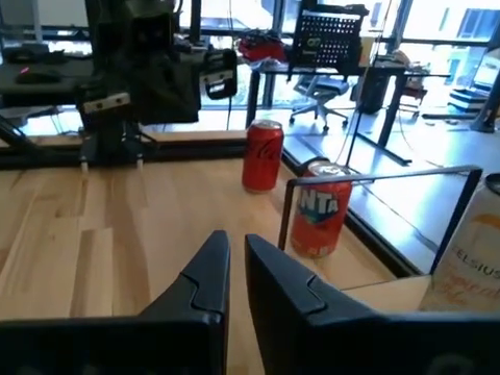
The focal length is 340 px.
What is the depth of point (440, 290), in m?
0.279
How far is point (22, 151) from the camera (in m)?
0.654
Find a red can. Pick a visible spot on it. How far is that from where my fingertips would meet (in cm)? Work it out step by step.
Where the fingertips would meet: pixel (245, 246), depth ≈ 10.9 cm
Red can: pixel (265, 130), depth ≈ 57.1 cm
Forward = object depth - fingertip depth = 57.1 - 10.9 = 46.2 cm
Right of the fingertips ≈ 7.8 cm
Down from the fingertips ≈ -11.6 cm
Distance = sqrt(forward^2 + right^2 + down^2) = sqrt(46.2^2 + 7.8^2 + (-11.6)^2) = 48.3 cm
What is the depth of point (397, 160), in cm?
309.2
